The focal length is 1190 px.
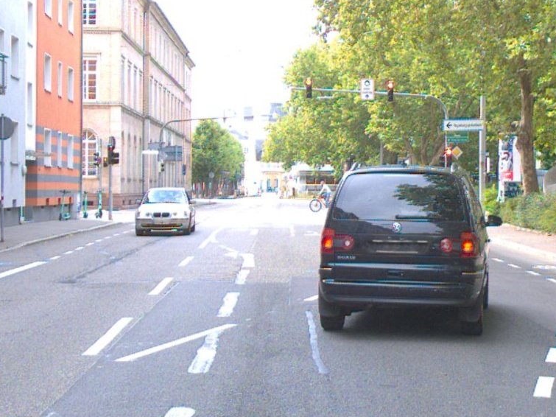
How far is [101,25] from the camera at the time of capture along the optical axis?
7046cm

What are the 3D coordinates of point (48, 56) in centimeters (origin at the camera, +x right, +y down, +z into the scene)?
(-881, -559, 4626)

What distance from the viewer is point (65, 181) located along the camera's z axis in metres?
49.6

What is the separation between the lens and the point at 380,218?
11865 mm

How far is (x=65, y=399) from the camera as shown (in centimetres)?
869

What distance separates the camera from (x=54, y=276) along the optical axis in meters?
21.0

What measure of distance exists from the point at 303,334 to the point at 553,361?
2901mm

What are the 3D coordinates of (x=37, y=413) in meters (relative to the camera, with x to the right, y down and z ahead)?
(-1.63, 1.32, 8.17)

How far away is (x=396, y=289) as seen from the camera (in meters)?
11.8

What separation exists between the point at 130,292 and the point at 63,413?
9322mm

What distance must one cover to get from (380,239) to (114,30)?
60.4 m

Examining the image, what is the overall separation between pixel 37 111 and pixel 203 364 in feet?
115

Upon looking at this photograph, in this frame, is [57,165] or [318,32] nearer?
[318,32]

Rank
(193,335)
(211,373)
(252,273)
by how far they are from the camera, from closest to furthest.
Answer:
(211,373) → (193,335) → (252,273)

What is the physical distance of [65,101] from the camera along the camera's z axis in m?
49.6

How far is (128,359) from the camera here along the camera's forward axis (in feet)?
34.8

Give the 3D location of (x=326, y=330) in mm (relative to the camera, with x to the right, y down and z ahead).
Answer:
(518, 1237, 12698)

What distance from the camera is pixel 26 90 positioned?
4197 centimetres

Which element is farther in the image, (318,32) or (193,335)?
(318,32)

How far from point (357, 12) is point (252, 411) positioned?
3240 centimetres

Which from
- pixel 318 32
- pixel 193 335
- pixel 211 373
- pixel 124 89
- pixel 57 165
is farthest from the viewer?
pixel 124 89

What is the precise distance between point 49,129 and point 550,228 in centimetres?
2007

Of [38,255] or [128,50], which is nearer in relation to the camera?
[38,255]
